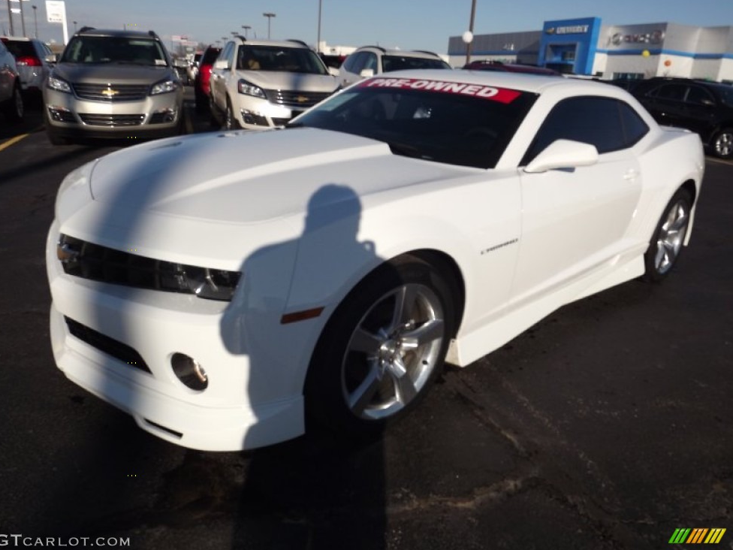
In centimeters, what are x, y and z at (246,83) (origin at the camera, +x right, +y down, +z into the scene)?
(-179, -287, 922)

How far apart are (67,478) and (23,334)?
1.41 m

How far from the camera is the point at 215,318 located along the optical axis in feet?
6.70

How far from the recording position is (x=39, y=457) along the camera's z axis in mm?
2403

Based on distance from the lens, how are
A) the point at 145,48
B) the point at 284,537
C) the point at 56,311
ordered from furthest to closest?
the point at 145,48 > the point at 56,311 > the point at 284,537

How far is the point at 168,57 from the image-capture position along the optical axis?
1004 cm

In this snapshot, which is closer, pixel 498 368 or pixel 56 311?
pixel 56 311

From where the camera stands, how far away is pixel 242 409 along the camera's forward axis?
2161 mm

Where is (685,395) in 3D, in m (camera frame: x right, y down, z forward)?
(1.68, 0.64, 3.27)

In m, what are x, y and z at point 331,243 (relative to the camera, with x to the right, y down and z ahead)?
(-0.12, -0.11, 2.20)

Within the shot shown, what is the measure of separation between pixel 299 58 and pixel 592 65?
45603 millimetres

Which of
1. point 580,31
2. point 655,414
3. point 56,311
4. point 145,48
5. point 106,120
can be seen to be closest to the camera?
point 56,311

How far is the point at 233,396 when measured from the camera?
2.14m

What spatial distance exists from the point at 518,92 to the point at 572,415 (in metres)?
1.78

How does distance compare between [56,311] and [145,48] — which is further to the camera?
[145,48]

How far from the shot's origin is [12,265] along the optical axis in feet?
14.4

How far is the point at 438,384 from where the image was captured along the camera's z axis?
10.3 ft

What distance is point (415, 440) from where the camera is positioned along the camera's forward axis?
266 centimetres

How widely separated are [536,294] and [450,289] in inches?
32.2

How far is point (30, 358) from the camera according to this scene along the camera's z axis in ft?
10.3

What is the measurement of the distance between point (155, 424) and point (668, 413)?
2.41 meters

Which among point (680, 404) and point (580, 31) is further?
point (580, 31)

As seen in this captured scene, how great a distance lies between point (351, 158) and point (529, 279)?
111 cm
